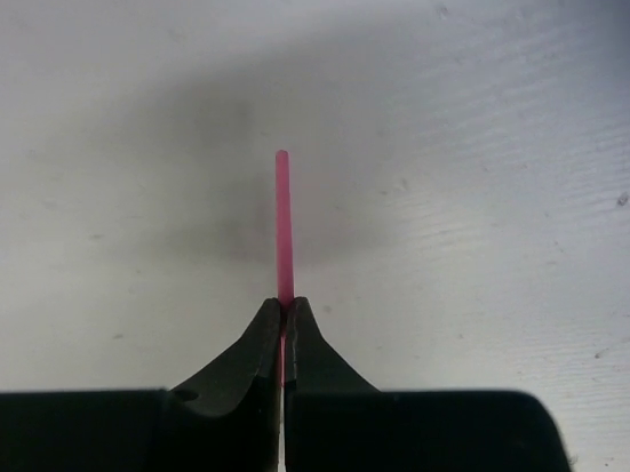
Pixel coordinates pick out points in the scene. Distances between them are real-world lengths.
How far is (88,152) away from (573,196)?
6.14 inches

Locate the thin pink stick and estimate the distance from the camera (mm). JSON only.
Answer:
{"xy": [282, 224], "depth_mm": 152}

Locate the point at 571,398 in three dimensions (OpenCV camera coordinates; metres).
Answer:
(0.102, 0.064, 0.178)

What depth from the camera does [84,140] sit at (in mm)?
147

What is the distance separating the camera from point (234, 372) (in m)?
0.085

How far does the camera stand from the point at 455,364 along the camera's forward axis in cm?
17.6

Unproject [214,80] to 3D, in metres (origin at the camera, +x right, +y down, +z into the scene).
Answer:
(-0.030, -0.046, 0.134)

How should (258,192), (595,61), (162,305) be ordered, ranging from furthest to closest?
(162,305) → (258,192) → (595,61)

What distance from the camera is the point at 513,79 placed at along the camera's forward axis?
5.00 inches

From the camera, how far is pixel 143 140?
145mm

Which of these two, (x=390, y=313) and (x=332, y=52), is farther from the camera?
(x=390, y=313)

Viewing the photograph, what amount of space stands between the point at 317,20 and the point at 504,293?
108 mm

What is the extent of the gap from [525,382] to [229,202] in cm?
13.3

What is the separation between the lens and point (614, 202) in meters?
0.140

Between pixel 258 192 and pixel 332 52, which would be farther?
pixel 258 192

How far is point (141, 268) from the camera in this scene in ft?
0.552

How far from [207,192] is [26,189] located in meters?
0.067

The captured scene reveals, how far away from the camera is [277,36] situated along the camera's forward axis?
0.127 m
